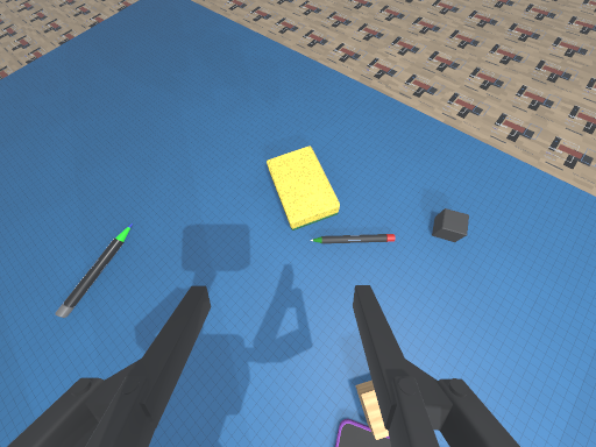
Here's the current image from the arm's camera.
Find which of the sponge at pixel (x=303, y=187) and the surface at (x=523, y=69) lies farther from the camera. The surface at (x=523, y=69).
How far does the block at pixel (x=451, y=225) lie from the point of view of this shot, in cm? 28.5 cm.
For this image, is the marker at pixel (x=92, y=275) less than 60 cm away from the camera? Yes.
In this photo, does the pen at pixel (x=356, y=239) lie less than 70 cm from the point the shot was taken from? Yes.
Which is nearer to us in this shot, the surface at (x=586, y=314) or the surface at (x=544, y=132)? The surface at (x=586, y=314).
How far is the surface at (x=2, y=279) from where the picture was taken, in cm? 32.6 cm.
Which is nearer to us in this shot, the surface at (x=561, y=8) or the surface at (x=516, y=403)? The surface at (x=516, y=403).
